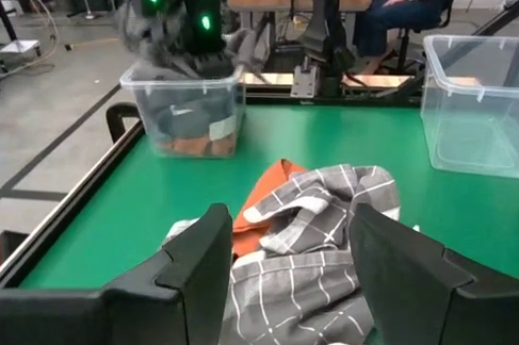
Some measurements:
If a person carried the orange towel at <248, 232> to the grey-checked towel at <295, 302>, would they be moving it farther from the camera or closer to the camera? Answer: closer
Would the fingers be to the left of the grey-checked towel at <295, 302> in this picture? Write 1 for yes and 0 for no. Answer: 1
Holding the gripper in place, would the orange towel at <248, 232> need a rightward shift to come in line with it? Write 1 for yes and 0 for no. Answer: 1
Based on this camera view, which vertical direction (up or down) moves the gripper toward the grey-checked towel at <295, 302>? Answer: down
